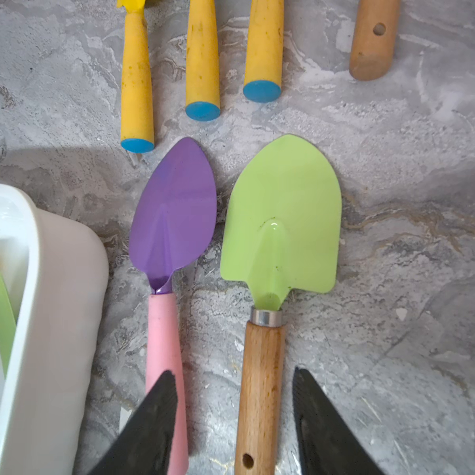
Give the two-axis move, ignoring depth, that centers the gripper on the green shovel. Give it in millimeters. Answer: 24 millimeters to the right and 13 millimeters up
Relative to the TCP, is the pink handle off to the right? Answer yes or no. Answer: no
Give the along-axis distance from the fingertip plane to the green shovel. Give it in millimeters. Answer: 76 millimeters
What is the remaining forward travel for the fingers to reach the pink handle? Give it in millimeters. Answer: 51 millimeters
